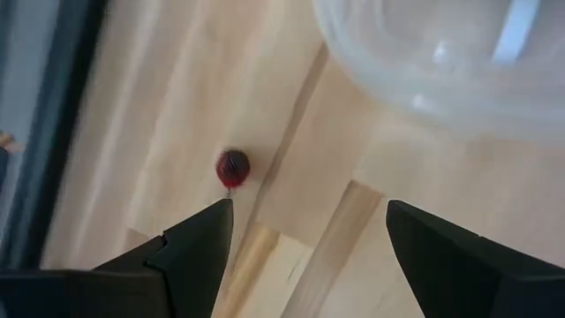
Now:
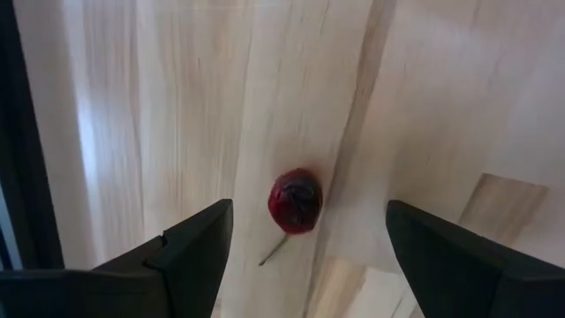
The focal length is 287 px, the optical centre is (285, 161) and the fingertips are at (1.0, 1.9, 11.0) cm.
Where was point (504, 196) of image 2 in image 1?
[360, 196]
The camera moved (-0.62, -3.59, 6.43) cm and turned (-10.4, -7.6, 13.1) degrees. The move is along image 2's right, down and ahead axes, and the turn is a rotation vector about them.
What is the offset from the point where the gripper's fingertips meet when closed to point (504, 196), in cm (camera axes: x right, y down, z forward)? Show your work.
Same point in image 1: (360, 196)
Lens distortion: small
With the camera's turn undone = (360, 196) rotated by (10.4, 7.6, -13.1) degrees = (402, 121)
Parallax in x = 402 - 504 = -102 px
Pixels from centre = 402 - 285 = 117 px
Depth = (focal length · move right - pixels from centre · move ahead) / parallax = (287 · (-0.62) - 117 · 6.43) / (-102) = (-177.94 - 752.31) / (-102) = -930.25 / (-102) = 9.1 cm
Right of the camera = (x - centre x) · depth / focal length = (504 - 285) · 9.1 / 287 = 6.9 cm
Down from the camera = (y - centre y) · depth / focal length = (196 - 161) · 9.1 / 287 = 1.1 cm
Offset = (right, down, depth) - fingertips = (6.9, 1.1, 9.1) - (1.0, 1.9, 11.0) = (5.9, -0.8, -1.9) cm
If I closed now, would that point be between the fingertips? no
